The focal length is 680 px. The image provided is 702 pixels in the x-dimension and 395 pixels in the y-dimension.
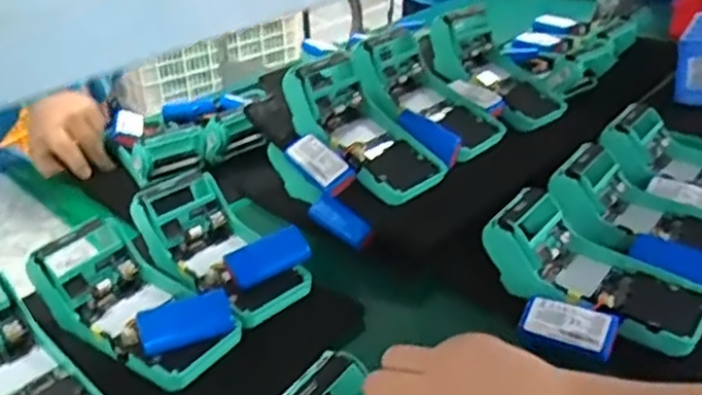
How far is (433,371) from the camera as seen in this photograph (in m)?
0.374

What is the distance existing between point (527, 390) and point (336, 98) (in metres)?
0.397

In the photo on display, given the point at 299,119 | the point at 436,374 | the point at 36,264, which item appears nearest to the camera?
the point at 436,374

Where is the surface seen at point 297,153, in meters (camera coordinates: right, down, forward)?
(-0.049, -0.041, 0.638)

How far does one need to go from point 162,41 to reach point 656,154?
714mm

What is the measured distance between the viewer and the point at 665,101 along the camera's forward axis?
0.873 m

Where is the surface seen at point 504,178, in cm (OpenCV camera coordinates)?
(15.9, -2.0, 70.7)

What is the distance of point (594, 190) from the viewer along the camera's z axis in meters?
0.610

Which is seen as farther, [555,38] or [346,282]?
[555,38]

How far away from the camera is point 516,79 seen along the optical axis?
812 millimetres

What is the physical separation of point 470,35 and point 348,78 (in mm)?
195

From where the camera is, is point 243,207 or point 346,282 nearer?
point 346,282

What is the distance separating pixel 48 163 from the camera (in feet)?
2.565

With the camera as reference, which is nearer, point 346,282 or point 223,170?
point 346,282

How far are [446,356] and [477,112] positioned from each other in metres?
0.408

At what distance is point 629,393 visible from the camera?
0.325 metres

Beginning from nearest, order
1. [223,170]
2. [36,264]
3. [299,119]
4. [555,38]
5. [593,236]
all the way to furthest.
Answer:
[36,264]
[593,236]
[299,119]
[223,170]
[555,38]

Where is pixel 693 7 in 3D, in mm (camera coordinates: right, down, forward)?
(576, -319, 1152)

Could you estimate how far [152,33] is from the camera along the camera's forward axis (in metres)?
1.024

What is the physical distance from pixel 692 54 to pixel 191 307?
0.672m

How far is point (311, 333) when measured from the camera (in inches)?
21.59

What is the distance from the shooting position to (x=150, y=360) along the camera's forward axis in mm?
497

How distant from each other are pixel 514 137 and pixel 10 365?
1.715 ft
